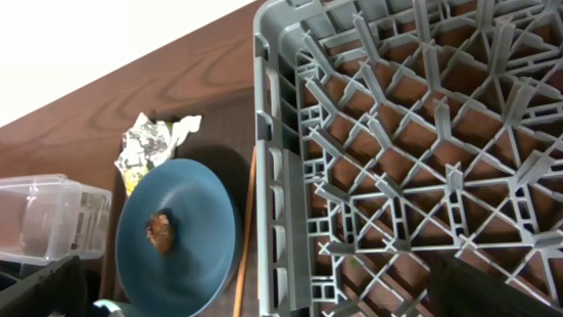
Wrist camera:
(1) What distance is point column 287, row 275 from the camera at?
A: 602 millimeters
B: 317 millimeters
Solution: B: 317 millimeters
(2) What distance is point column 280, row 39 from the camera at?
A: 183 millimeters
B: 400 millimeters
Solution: B: 400 millimeters
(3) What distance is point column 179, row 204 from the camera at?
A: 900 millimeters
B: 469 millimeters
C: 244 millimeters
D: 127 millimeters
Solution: B: 469 millimeters
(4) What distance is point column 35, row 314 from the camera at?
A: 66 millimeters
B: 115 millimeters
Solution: A: 66 millimeters
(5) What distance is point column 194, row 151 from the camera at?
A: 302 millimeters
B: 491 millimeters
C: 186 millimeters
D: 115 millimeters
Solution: B: 491 millimeters
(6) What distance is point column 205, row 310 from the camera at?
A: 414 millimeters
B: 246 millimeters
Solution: A: 414 millimeters
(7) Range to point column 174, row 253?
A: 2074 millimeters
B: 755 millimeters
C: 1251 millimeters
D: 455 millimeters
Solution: D: 455 millimeters
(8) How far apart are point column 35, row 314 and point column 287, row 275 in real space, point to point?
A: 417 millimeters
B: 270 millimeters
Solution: B: 270 millimeters
